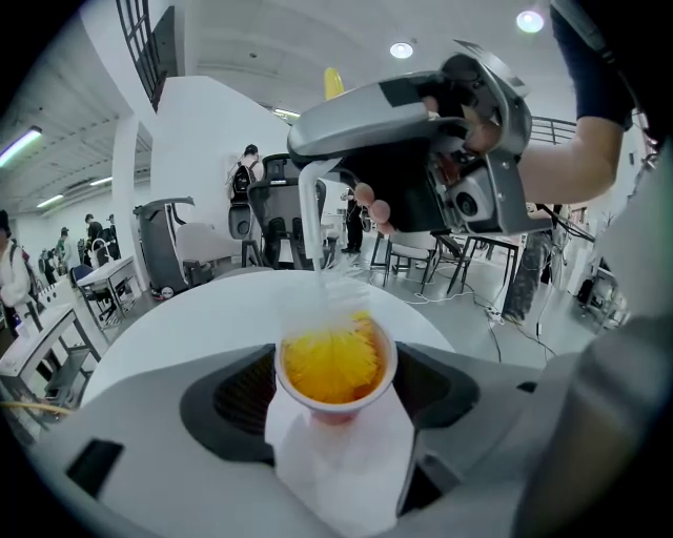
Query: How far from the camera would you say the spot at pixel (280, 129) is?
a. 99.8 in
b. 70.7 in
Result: a.
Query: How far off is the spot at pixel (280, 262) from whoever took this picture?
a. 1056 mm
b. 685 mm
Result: a.
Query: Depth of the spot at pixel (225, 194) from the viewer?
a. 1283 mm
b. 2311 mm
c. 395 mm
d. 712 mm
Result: b.
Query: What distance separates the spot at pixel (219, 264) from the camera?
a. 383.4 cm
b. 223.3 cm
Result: b.
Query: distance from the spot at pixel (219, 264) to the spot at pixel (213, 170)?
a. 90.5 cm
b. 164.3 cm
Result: b.
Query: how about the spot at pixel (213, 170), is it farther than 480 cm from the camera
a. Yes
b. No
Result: b.
